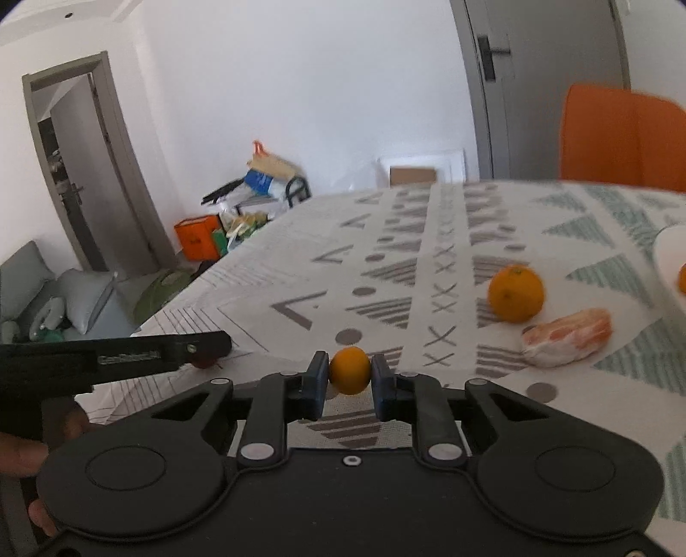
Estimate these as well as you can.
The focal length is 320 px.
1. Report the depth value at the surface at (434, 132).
4.7 ft
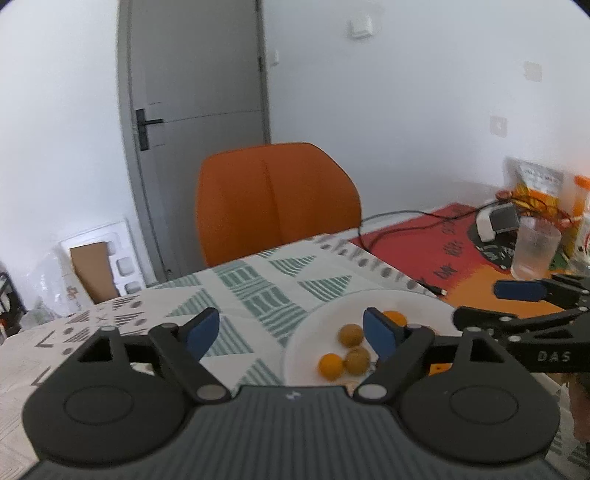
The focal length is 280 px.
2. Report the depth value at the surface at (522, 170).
1.6 ft
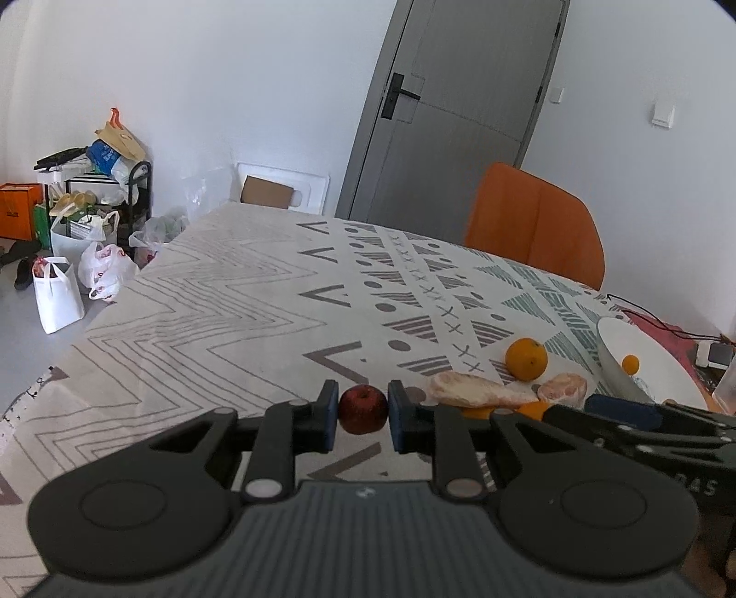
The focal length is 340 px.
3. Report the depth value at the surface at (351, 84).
4.4 ft
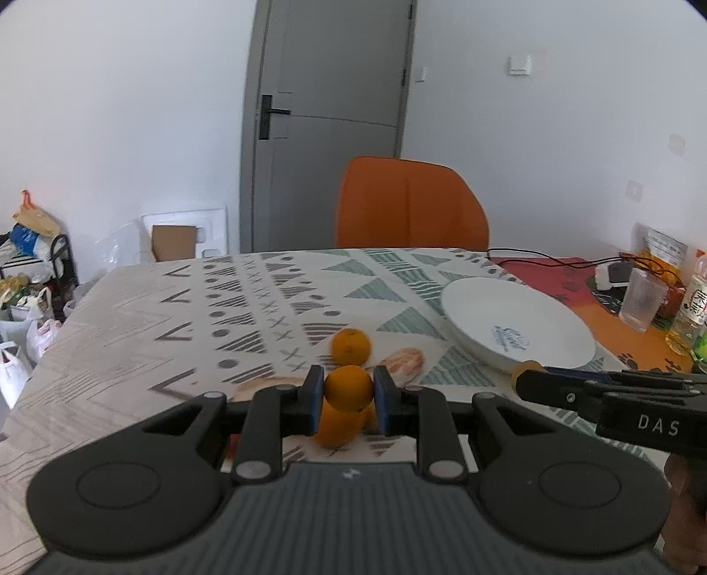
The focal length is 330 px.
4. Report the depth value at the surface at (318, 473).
0.2 ft
